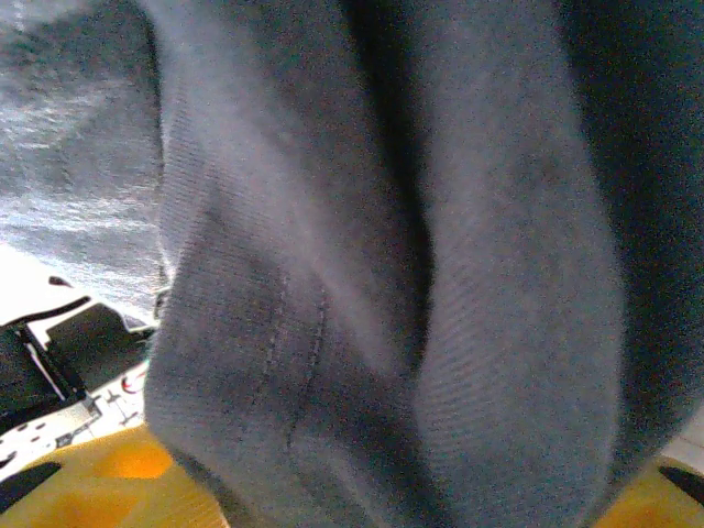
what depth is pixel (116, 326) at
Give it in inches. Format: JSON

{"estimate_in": 12.8}

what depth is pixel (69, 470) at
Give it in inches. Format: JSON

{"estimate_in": 2.5}

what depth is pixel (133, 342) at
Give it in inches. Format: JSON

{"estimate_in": 13.0}

